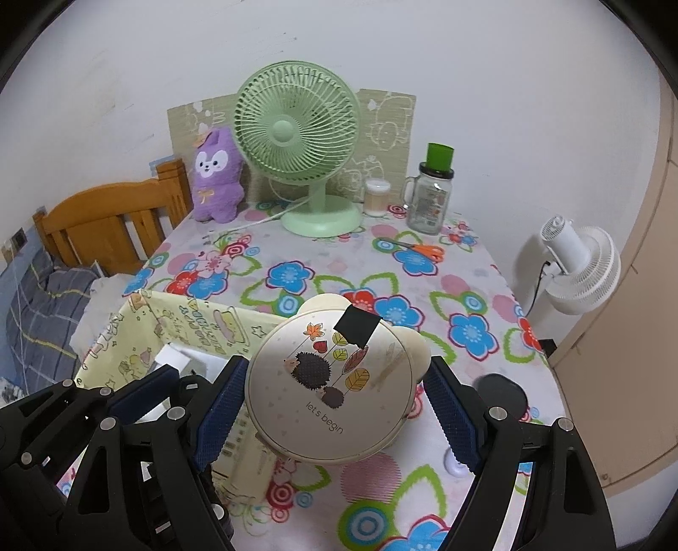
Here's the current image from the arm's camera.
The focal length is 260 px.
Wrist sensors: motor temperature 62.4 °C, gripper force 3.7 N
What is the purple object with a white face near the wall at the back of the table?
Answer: A plush toy
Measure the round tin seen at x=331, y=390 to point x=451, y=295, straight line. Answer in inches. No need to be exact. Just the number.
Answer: 13
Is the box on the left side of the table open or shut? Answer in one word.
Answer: Open
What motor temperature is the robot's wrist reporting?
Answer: 62.4 °C
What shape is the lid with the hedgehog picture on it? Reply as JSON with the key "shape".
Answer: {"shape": "round"}
